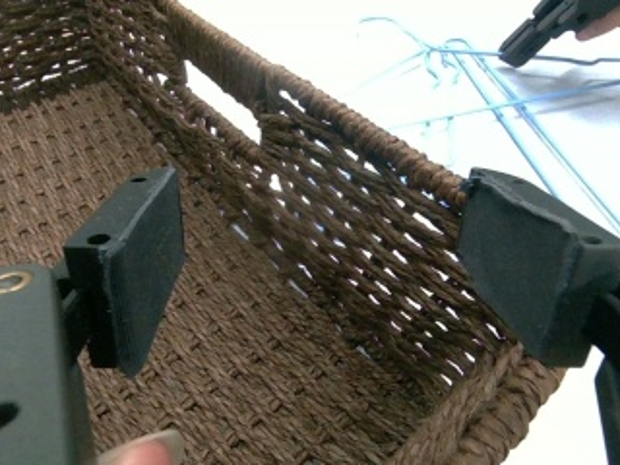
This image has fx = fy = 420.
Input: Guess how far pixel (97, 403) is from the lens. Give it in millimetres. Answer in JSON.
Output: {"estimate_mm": 189}
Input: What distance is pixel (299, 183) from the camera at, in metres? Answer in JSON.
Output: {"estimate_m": 0.200}
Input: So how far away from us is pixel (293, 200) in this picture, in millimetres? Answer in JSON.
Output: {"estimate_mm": 208}
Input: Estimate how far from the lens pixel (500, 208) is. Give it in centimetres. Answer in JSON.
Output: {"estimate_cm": 9.9}
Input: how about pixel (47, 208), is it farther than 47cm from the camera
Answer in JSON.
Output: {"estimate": false}
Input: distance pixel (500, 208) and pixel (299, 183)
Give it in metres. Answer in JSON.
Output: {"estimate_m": 0.115}
